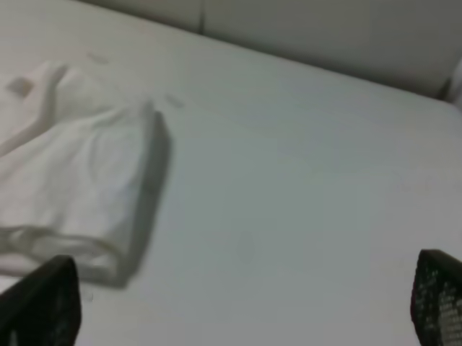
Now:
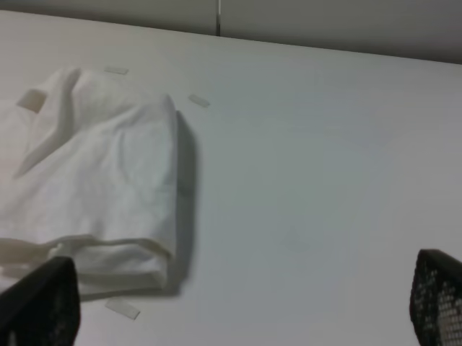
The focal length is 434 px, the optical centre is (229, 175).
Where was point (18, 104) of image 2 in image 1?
[7, 87]
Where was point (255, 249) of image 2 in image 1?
[197, 257]
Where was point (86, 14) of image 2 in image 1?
out of view
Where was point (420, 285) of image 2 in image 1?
on the gripper
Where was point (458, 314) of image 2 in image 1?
on the gripper
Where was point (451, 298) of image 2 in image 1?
on the gripper
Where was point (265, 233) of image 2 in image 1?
[209, 244]
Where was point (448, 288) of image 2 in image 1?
on the gripper
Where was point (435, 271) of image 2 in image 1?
on the gripper
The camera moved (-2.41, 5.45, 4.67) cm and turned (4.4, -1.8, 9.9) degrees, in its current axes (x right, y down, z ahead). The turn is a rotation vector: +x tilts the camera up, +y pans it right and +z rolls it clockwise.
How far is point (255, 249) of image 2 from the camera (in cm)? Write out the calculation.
In image 1: (197, 257)
Lens distortion: small
With the camera's turn undone = (197, 257) rotated by (-4.4, 1.8, -9.9) degrees = (228, 295)
Parallax in y = 295 - 249 = 46 px
Pixels from centre = 295 - 175 = 120 px
Depth = (focal length * move down - pixels from centre * move ahead) / parallax = (434 * 5.45 - 120 * 4.67) / 46 = (2365.3 - 560.4) / 46 = 1804.9 / 46 = 39.2 cm
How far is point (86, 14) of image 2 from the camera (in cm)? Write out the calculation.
In image 1: out of view, so can't triangulate
Depth by eye ~ 69.0 cm
